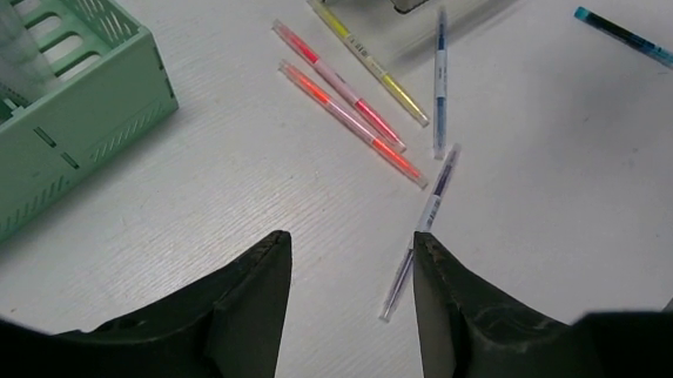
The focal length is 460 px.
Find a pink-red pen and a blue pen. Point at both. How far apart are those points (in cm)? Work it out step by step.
Pink-red pen: pixel (327, 73), depth ~ 38.1 cm
Blue pen: pixel (672, 61), depth ~ 46.7 cm
Gap in the image plane ~ 34.7 cm
Depth gap = 46.7 - 38.1 = 8.6 cm
Straight-line distance = sqrt(gap in the image plane**2 + depth gap**2) = sqrt(34.7**2 + 8.6**2) = 35.7 cm
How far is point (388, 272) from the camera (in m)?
0.340
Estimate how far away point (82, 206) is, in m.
0.315
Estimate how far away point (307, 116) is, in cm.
36.9
